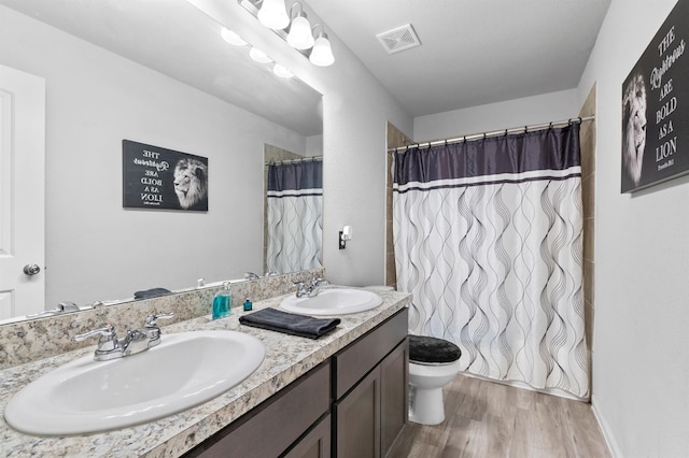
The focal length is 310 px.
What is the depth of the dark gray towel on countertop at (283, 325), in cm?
106.5
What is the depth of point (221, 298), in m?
1.193
